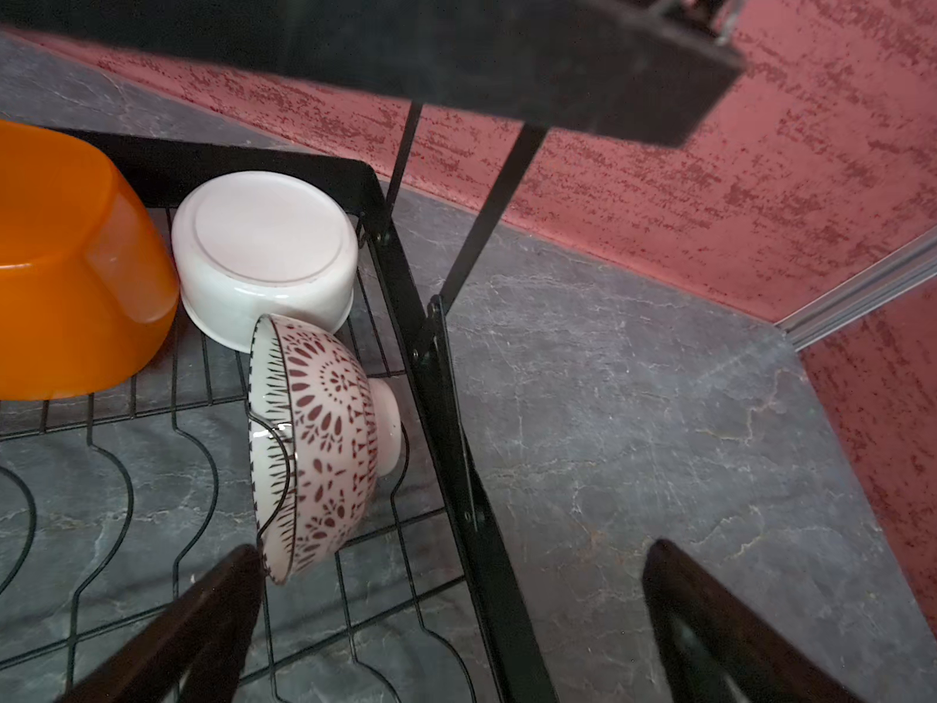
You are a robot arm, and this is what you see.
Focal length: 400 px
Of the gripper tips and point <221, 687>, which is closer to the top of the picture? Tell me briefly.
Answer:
The gripper tips are nearer the top of the picture than point <221, 687>.
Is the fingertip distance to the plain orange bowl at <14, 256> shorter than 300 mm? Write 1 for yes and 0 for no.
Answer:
1
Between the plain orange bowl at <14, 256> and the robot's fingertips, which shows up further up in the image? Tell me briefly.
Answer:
The plain orange bowl at <14, 256> is further up in the image.
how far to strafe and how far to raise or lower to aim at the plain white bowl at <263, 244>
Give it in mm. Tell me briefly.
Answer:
103 mm left and 32 mm up, roughly.
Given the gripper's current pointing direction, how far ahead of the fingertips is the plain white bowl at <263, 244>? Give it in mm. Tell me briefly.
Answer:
About 164 mm, forward only.
